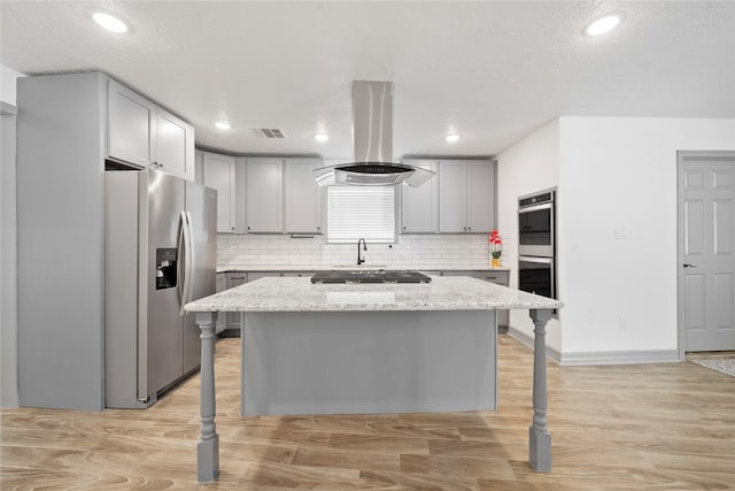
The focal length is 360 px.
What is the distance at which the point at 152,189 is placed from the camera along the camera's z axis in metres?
2.72

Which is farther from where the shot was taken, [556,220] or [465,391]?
[556,220]

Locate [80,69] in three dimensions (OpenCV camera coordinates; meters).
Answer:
(-2.08, -1.28, 2.61)

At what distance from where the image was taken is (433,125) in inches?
153

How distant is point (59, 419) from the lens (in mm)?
2477

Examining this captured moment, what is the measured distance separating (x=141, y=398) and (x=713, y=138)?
582 cm

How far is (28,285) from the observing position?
2623mm

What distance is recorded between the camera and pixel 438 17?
2018mm

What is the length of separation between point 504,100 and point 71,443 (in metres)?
4.07

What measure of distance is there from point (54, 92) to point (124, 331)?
1835 mm

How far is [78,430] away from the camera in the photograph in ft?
7.66

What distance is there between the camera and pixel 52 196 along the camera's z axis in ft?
8.62

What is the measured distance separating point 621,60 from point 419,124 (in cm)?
181

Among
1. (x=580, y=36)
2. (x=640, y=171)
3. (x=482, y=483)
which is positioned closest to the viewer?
(x=482, y=483)

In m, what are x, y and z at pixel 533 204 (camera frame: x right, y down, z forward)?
(1.92, -0.48, 4.14)

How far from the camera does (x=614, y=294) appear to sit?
3.63 meters

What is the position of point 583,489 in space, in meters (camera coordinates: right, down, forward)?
(1.07, 1.20, 1.77)

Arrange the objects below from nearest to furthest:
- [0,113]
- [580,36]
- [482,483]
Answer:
1. [482,483]
2. [580,36]
3. [0,113]

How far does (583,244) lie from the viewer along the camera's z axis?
11.9 feet

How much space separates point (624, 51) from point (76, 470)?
4.12 m

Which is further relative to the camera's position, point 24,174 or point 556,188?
point 556,188

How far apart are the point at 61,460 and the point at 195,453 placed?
0.72 m

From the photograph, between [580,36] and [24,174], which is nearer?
[580,36]
